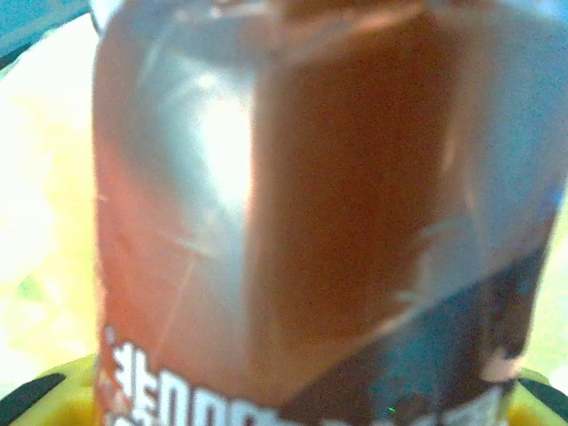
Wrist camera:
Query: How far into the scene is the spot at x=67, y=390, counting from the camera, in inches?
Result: 2.3
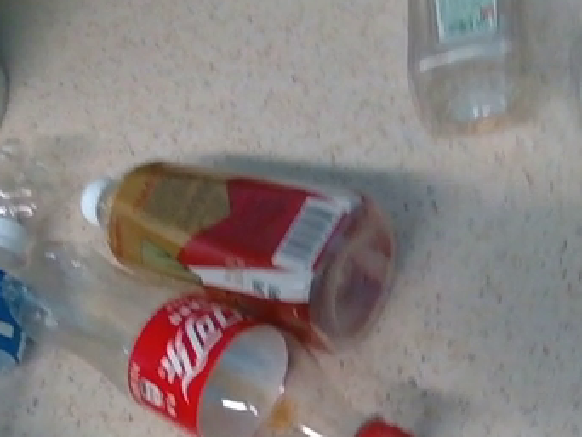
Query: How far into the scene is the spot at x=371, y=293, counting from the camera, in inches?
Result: 12.4
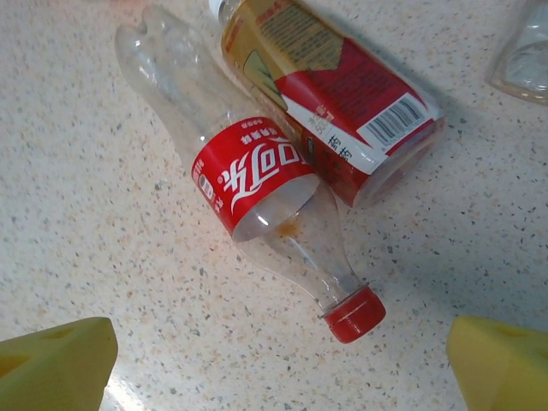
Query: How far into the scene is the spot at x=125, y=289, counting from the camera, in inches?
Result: 8.9
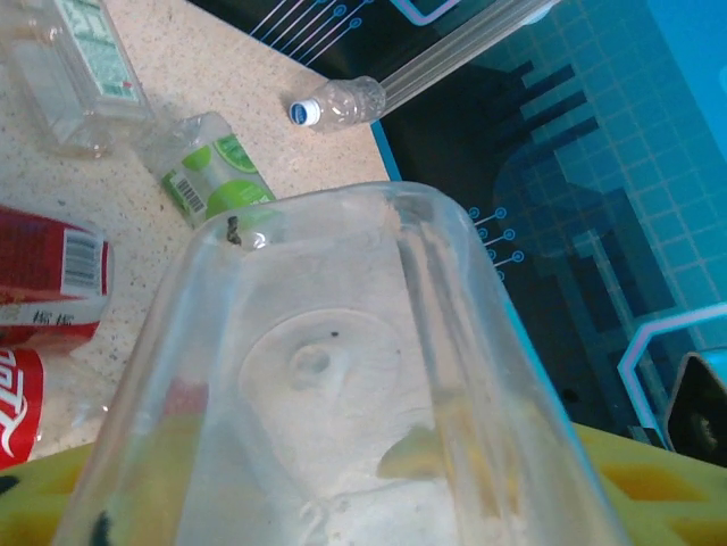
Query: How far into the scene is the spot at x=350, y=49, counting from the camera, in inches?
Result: 25.7
